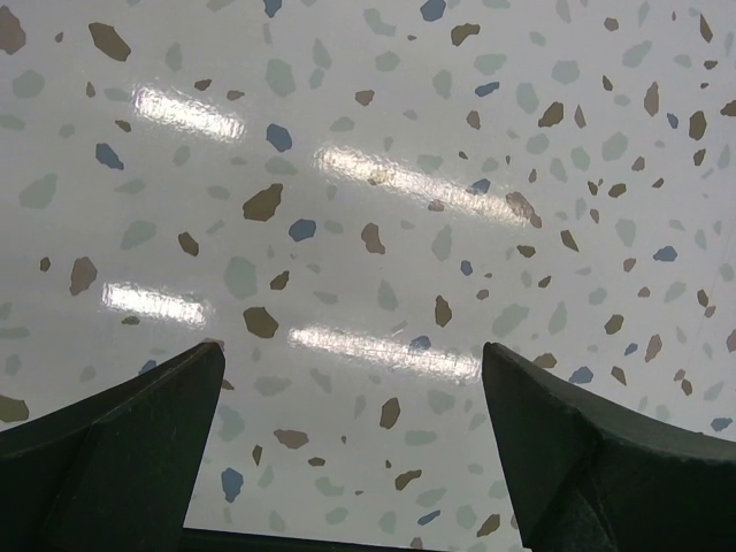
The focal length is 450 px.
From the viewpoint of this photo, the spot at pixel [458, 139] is 0.26m away.
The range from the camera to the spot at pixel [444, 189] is 0.27m.
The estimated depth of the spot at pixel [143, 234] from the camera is 0.23m.
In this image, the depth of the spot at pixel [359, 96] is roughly 0.25m.
